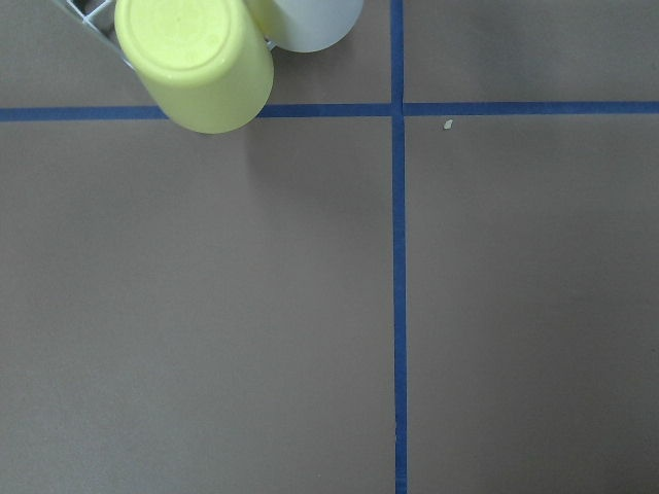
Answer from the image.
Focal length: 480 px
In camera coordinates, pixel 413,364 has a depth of 38.8 centimetres.
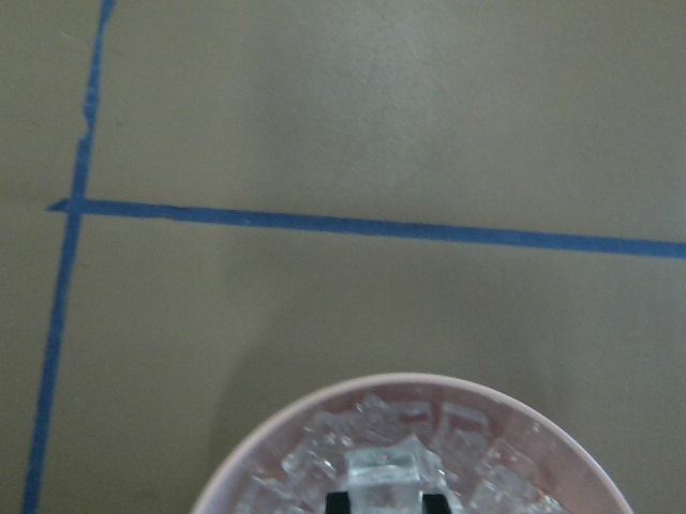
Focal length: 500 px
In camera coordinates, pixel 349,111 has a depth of 33.1 centimetres.
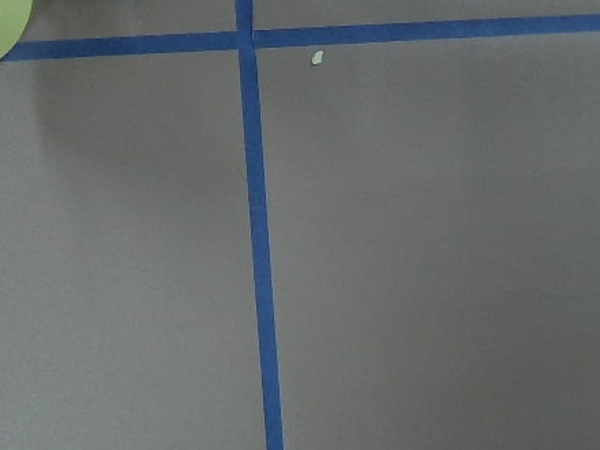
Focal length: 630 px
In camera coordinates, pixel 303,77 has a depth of 36.0 centimetres.
